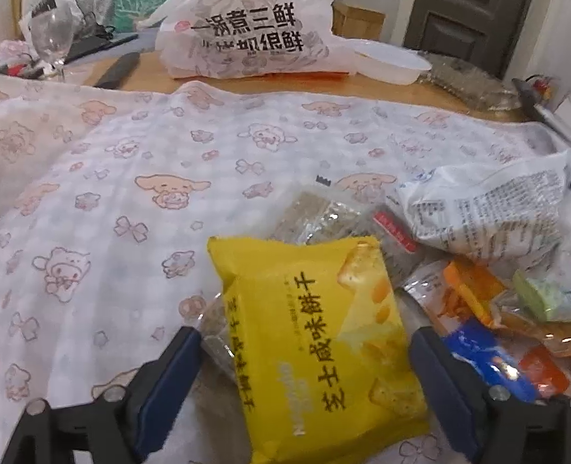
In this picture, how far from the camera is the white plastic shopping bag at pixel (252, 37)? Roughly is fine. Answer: 28 centimetres.
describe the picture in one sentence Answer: A gripper is around a yellow snack packet above a table with a cartoon-print cloth, with other wrappers on the right and a white plastic bag at the back.
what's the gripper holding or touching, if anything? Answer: a yellow snack packet
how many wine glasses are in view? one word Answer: One
